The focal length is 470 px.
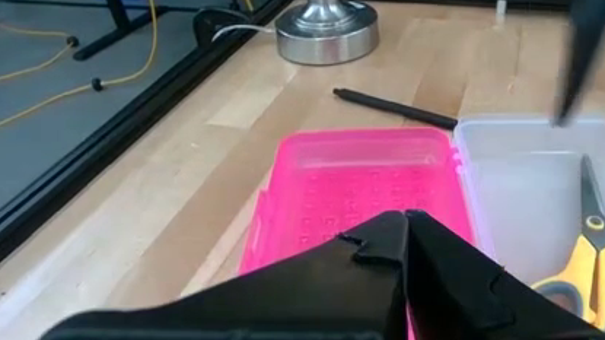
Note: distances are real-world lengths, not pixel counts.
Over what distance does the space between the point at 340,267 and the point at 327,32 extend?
0.505 metres

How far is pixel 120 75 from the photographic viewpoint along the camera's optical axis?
2728 millimetres

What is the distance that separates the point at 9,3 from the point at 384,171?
4524 millimetres

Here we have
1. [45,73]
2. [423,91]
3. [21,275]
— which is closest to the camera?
[21,275]

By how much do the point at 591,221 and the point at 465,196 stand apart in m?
0.091

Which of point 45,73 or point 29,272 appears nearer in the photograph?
point 29,272

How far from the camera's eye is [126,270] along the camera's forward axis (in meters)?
0.345

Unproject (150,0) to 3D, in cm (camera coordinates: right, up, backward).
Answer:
(-99.7, 112.3, -318.7)

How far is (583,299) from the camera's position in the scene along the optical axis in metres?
0.258

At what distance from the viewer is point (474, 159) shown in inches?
14.47

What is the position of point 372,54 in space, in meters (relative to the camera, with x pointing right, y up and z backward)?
(0.085, 0.139, -0.560)

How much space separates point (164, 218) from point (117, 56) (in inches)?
111.91

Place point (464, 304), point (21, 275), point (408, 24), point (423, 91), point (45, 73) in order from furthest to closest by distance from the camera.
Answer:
point (45, 73) → point (408, 24) → point (423, 91) → point (21, 275) → point (464, 304)

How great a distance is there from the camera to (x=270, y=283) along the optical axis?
6.5 centimetres

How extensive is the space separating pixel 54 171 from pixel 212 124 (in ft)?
0.465

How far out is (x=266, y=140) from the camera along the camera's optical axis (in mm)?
448

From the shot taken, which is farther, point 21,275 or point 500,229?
point 21,275

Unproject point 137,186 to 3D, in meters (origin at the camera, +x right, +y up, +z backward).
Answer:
(-0.139, -0.013, -0.418)

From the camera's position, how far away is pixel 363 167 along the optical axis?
15.39 inches

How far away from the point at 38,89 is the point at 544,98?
2.833m

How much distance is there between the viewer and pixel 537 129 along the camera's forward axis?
0.355 metres

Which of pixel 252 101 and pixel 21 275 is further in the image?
pixel 252 101

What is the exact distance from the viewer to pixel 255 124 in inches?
18.54
